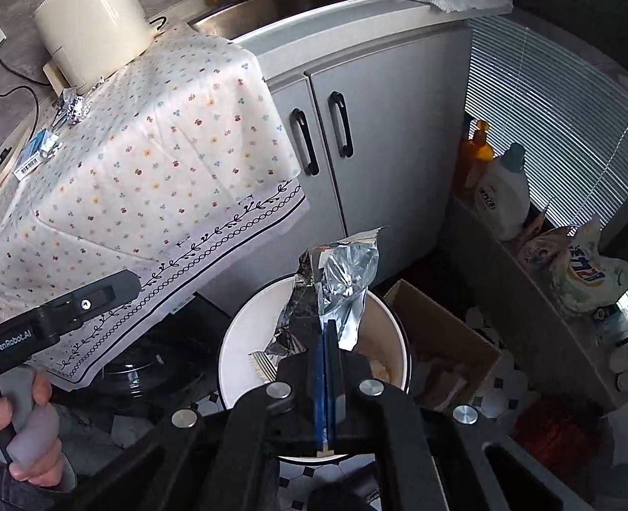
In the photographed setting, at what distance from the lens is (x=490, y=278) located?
800 mm

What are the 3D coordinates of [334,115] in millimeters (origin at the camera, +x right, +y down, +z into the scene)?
(29, -203, 410)

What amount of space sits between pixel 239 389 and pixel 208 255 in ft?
0.707

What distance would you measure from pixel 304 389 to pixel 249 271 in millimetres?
534

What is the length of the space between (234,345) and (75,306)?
0.288m

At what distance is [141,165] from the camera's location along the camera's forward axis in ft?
0.968

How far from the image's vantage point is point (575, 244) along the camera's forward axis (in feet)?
1.559

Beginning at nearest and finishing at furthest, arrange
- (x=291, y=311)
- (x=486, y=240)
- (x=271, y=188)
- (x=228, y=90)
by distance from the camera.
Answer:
(x=291, y=311) < (x=228, y=90) < (x=271, y=188) < (x=486, y=240)

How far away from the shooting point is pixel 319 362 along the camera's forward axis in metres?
0.094

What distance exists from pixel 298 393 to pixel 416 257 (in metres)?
0.984

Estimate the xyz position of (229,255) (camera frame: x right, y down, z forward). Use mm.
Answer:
(-141, 1, 496)

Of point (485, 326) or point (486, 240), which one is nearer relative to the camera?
point (486, 240)

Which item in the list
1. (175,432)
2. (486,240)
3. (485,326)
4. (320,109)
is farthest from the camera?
(485,326)

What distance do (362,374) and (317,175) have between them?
43.5cm

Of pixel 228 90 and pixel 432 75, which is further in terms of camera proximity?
pixel 432 75

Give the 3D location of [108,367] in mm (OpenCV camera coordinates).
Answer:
(-554, 302, 642)

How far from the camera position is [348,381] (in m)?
0.086

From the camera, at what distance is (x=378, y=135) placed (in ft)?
1.584

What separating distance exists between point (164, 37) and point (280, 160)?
43.5cm

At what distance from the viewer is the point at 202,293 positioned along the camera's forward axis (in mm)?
580

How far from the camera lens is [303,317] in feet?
0.431

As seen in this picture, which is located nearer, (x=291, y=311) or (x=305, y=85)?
(x=291, y=311)

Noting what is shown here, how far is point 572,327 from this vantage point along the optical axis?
1.734 ft
